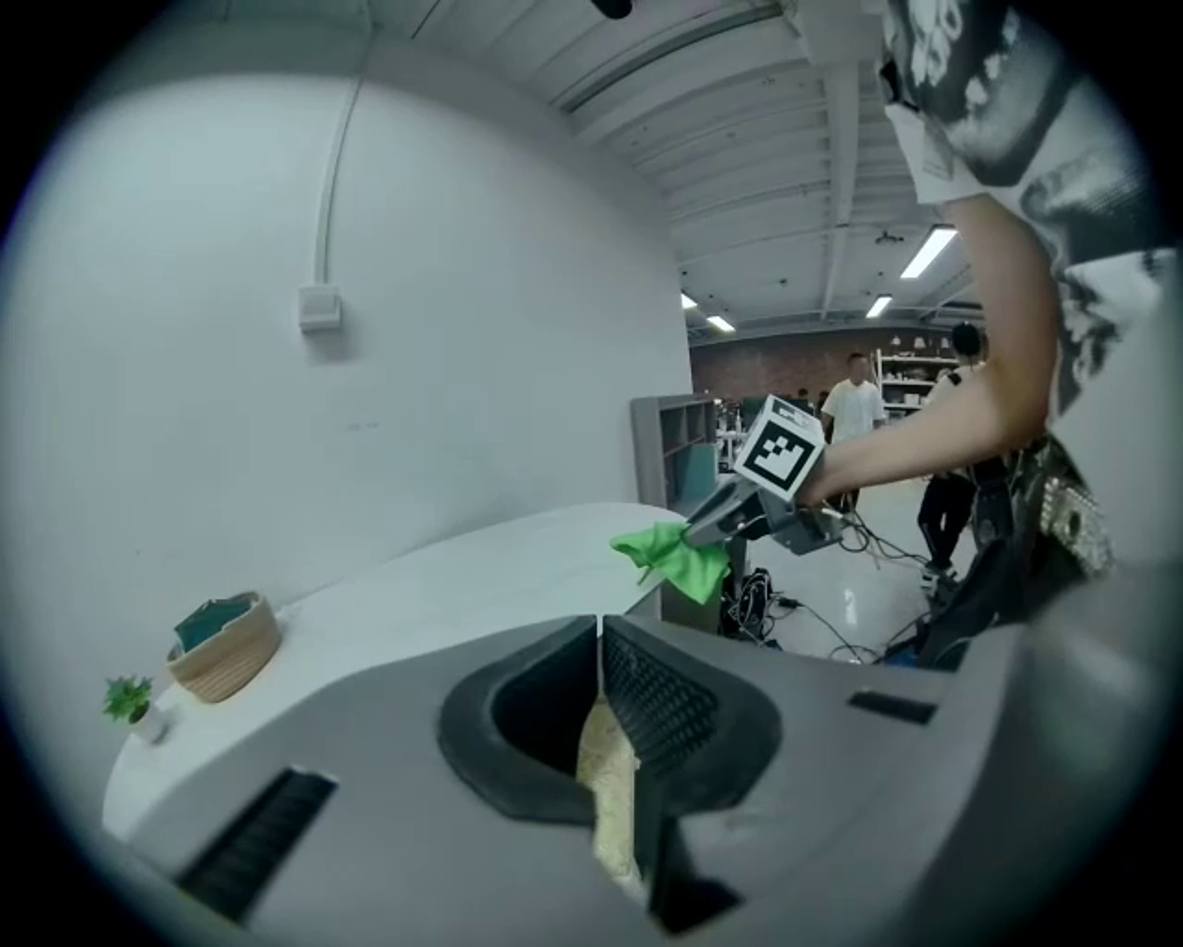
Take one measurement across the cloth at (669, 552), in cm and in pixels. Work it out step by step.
Physical size ≈ 7.8 cm
Endpoints: (661, 580), (680, 522)
Apparent size = √((680 - 661)² + (580 - 522)²) = 61 px
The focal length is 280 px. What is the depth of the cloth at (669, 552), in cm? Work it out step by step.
Distance from the camera = focal length × physical size / apparent size = 280 × 7.8 / 61 = 35.8 cm
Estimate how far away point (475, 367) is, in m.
0.712
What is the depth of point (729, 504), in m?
0.298
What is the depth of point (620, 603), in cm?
38.0
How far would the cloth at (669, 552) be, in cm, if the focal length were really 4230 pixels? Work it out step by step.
Distance from the camera = focal length × physical size / apparent size = 4230 × 7.8 / 61 = 540.9 cm
